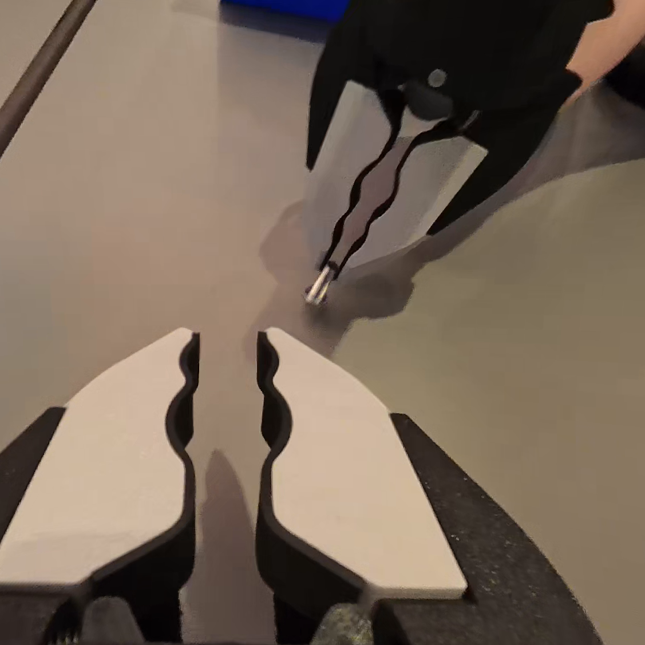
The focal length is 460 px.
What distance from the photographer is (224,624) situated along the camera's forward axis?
0.209 metres

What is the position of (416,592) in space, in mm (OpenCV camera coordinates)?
(12, 37, 64)

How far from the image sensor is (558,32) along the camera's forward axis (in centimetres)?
17.6

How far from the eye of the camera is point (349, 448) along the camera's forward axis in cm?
8.7

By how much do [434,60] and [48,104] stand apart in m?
0.296

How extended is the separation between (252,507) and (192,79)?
315 millimetres

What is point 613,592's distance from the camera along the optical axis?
24.3 cm

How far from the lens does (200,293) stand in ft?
0.927

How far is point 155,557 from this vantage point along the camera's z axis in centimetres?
6.1

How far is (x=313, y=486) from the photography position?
0.077 meters

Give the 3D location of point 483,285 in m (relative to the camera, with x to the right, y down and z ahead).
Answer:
(0.091, -0.020, 0.308)

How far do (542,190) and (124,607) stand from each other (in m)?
0.352

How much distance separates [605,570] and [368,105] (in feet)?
0.805

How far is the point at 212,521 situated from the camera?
22.8cm

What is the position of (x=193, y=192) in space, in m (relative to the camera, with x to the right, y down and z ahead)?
(-0.092, -0.088, 0.313)

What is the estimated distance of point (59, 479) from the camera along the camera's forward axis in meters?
0.068
